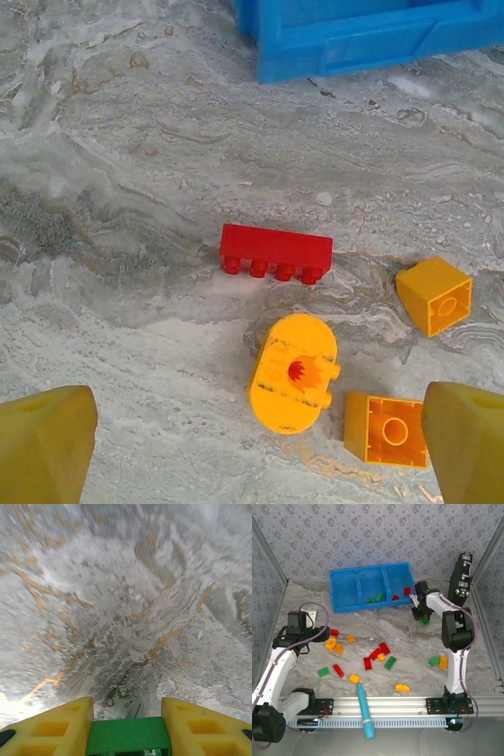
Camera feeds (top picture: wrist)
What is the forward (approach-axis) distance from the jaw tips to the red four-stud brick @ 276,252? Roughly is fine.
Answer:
around 14 centimeters
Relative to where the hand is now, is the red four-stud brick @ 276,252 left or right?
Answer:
right
